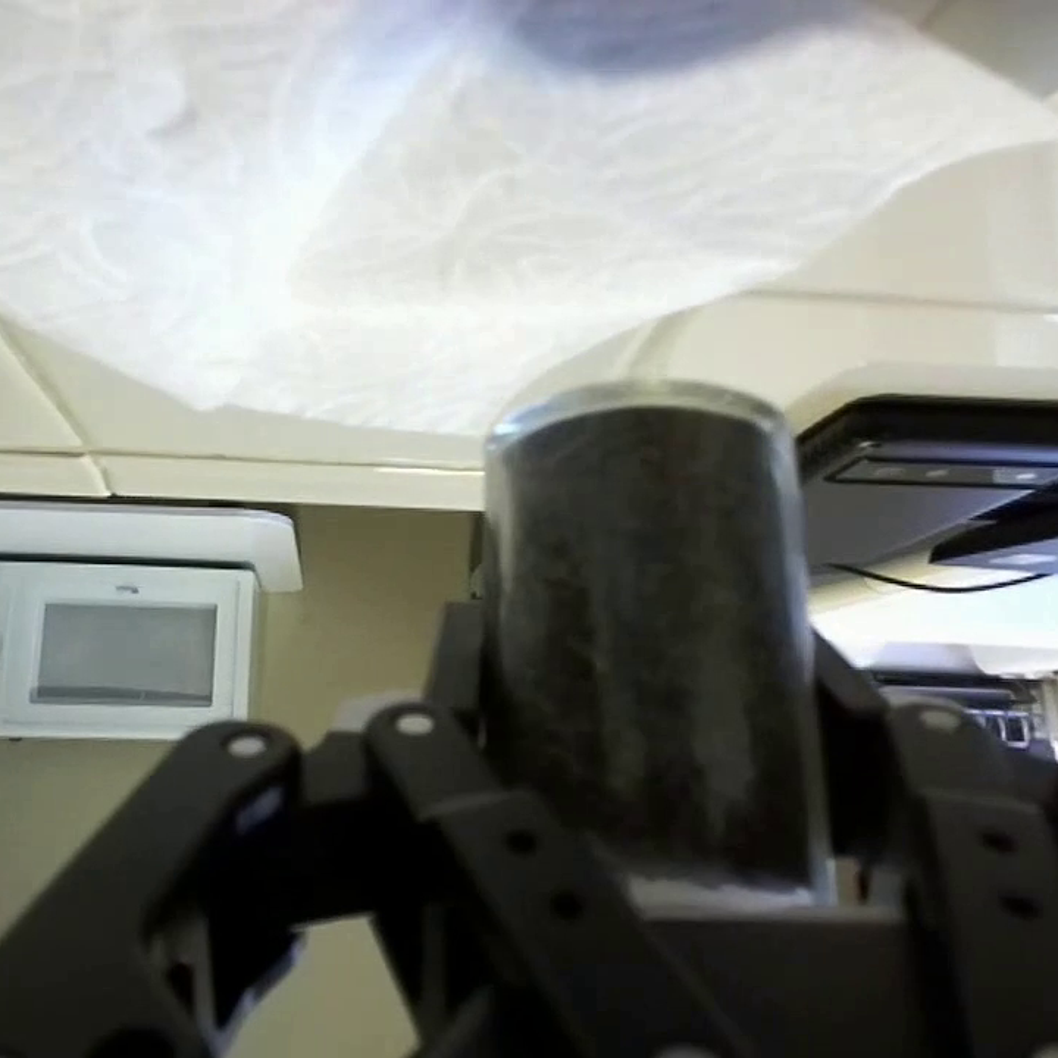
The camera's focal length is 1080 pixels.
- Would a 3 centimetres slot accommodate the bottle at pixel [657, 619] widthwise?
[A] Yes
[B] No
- [B] No
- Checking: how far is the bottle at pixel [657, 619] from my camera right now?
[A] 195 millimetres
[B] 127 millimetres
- [B] 127 millimetres
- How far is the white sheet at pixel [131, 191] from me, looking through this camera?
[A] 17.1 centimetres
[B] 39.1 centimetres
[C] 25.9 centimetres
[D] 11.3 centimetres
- [A] 17.1 centimetres
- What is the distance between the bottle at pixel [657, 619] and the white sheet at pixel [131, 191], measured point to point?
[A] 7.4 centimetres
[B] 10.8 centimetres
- [B] 10.8 centimetres
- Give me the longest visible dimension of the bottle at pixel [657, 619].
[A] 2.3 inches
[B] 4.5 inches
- [A] 2.3 inches
